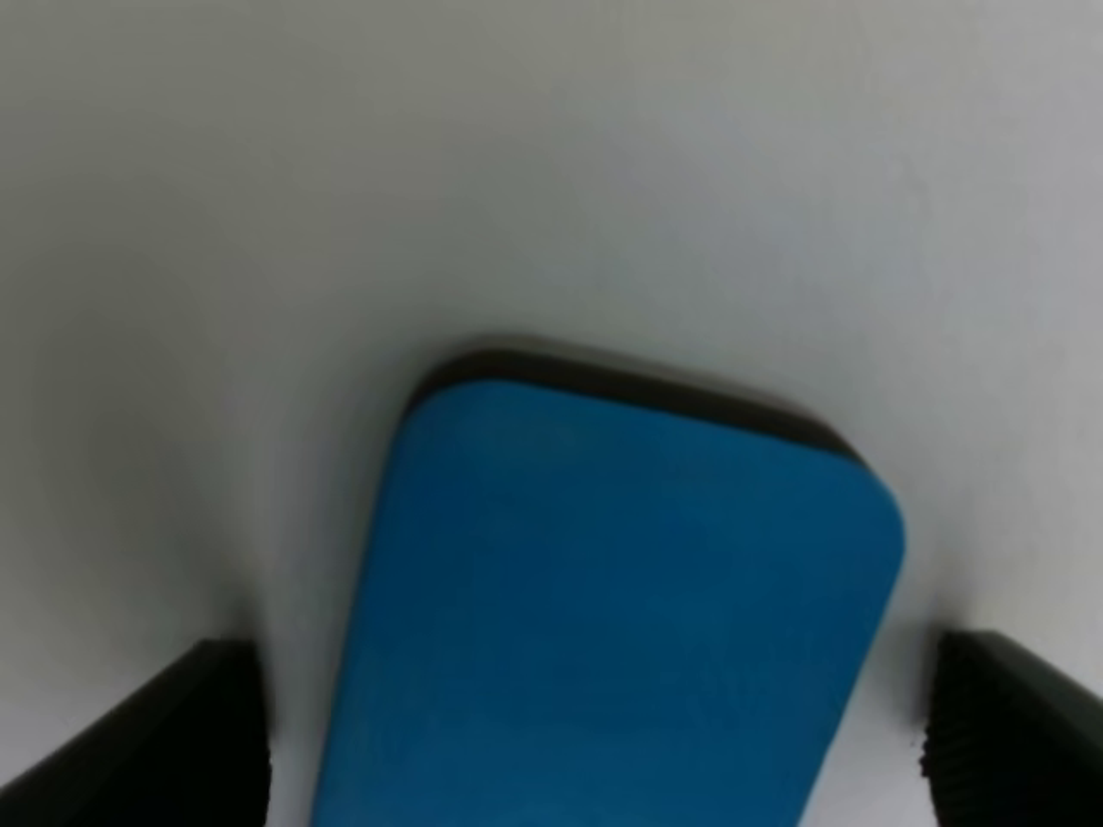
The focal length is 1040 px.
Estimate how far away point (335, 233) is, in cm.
10.5
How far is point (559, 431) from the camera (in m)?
0.101
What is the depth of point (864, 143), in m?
0.103
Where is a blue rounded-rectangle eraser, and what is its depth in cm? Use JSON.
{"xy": [626, 581], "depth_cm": 10.7}
